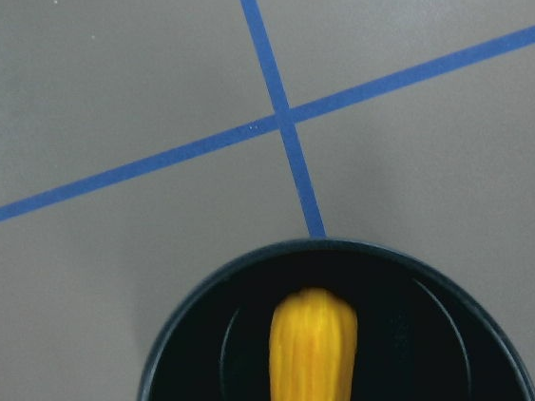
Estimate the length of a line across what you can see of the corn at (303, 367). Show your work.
Actual span ≈ 4.1 cm
Edge pixels: (270, 366), (352, 369)
Apparent span = √((352 - 270)² + (369 - 366)²) = 82 px
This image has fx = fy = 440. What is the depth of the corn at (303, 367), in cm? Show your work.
Depth = focal length · actual span / apparent span = 440 · 4.1 / 82 = 22.0 cm
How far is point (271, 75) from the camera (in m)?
0.296
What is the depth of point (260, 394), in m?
0.266
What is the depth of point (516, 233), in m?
0.266
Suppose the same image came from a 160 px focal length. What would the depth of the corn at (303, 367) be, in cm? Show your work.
Depth = focal length · actual span / apparent span = 160 · 4.1 / 82 = 8.0 cm
